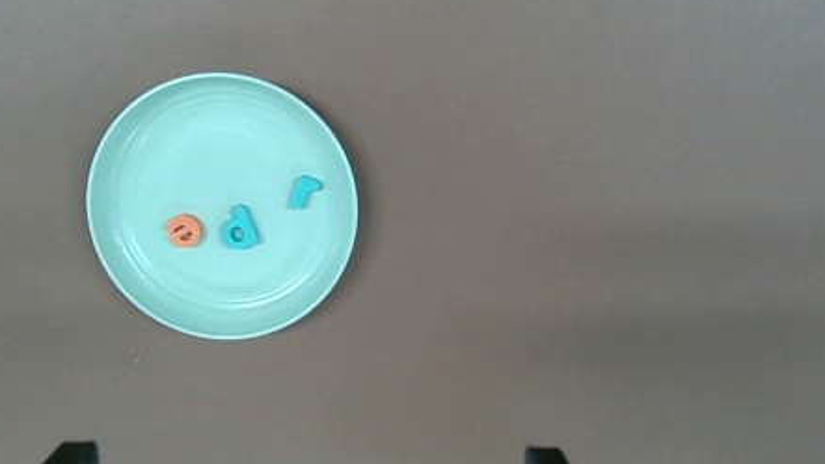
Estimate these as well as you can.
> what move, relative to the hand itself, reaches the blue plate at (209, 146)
Head 10.2 cm to the left, 5.6 cm up and 38.3 cm forward.
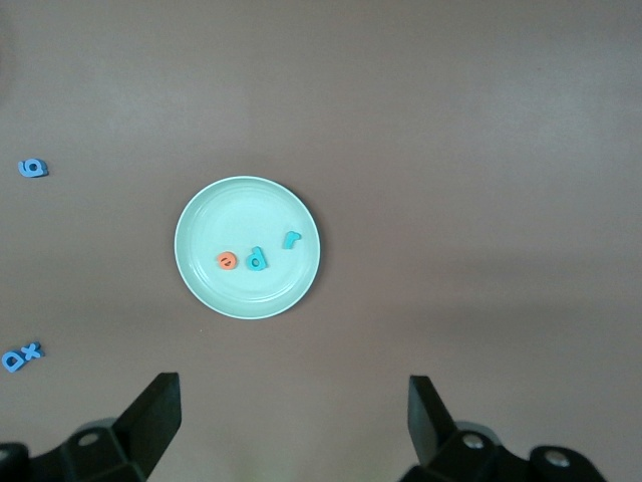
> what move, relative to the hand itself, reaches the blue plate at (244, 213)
Head 9.5 cm to the left, 5.6 cm up and 38.4 cm forward.
